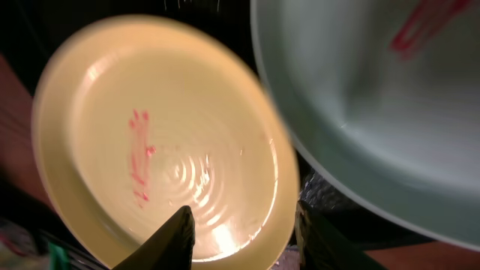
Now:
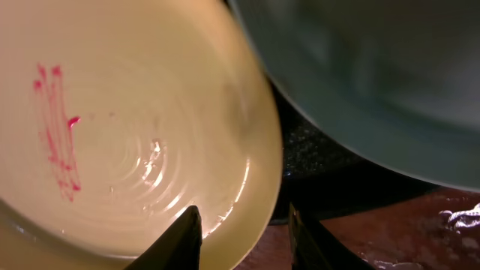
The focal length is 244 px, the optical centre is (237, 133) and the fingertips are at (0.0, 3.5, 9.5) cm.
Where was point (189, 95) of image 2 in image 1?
[232, 140]
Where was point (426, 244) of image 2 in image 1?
out of view
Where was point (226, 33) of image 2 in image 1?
[261, 99]
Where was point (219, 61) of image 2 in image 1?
[255, 119]
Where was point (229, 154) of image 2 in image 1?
[261, 187]
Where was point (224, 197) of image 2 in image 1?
[254, 220]
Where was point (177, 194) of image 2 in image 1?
[217, 213]
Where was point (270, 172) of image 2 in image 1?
[291, 205]
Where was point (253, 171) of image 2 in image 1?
[277, 203]
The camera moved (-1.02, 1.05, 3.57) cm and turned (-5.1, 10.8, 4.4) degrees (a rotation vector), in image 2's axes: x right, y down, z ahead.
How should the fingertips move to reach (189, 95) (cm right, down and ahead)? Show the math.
In image 1: (232, 140)
Lens distortion: small
Without the rotation = (232, 140) rotated by (5.1, -10.8, -4.4) degrees = (185, 120)
Parallax in y = 120 − 95 = 25 px
Pixels from centre = 120 − 133 = -13 px
Depth = (focal length × move down − pixels from centre × move ahead) / parallax = (244 × 1.05 − (-13) × 3.57) / 25 = (256.2 − (-46.41)) / 25 = 302.61 / 25 = 12.1 cm
Right of the camera = (x − centre x) × depth / focal length = (189 − 237) × 12.1 / 244 = -2.4 cm
Down from the camera = (y − centre y) × depth / focal length = (95 − 133) × 12.1 / 244 = -1.9 cm
Offset = (right, down, depth) − fingertips = (-2.4, -1.9, 12.1) − (0.0, 3.5, 9.5) = (-2.4, -5.4, 2.6) cm
Is that point where the fingertips would close? no
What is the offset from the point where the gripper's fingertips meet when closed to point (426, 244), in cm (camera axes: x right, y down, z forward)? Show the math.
In image 1: out of view, so can't triangulate
Estimated depth ≈ 15.4 cm
Right of the camera ≈ 12.1 cm
Down from the camera ≈ 7.1 cm
Offset = (right, down, depth) − fingertips = (12.1, 7.1, 15.4) − (0.0, 3.5, 9.5) = (12.1, 3.6, 5.9) cm
Is that point where the fingertips would close? no
